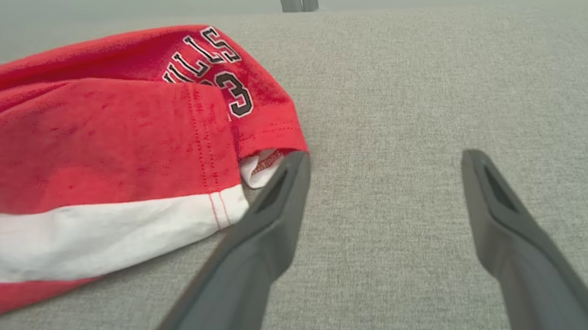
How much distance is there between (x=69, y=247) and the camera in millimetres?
201

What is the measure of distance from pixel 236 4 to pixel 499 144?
61.5cm

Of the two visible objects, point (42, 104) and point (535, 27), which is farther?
point (535, 27)

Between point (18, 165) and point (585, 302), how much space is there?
0.231 metres

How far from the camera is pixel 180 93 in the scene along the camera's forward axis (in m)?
0.209

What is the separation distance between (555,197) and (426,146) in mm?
78

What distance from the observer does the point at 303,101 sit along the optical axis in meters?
0.279

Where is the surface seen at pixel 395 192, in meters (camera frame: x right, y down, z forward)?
(0.056, 0.016, 0.209)

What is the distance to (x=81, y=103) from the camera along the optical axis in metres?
0.199

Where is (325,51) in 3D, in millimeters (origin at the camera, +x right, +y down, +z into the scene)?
(27, -99, 326)

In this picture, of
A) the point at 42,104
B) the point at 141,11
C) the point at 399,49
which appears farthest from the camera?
the point at 141,11

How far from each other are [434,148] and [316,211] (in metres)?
0.084

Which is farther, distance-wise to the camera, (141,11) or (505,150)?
(141,11)

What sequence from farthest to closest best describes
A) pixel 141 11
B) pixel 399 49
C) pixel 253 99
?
pixel 141 11 → pixel 399 49 → pixel 253 99

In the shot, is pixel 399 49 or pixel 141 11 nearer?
pixel 399 49

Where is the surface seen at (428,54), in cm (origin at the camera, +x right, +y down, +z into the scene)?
(11.3, -9.4, 30.3)

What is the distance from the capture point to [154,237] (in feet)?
0.678

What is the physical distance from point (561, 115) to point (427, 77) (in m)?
0.100

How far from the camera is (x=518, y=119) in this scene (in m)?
0.231

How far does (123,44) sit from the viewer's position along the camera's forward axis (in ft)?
0.667

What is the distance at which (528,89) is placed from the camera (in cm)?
25.2

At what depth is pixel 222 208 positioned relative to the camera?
208 mm

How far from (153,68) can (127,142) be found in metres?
0.042
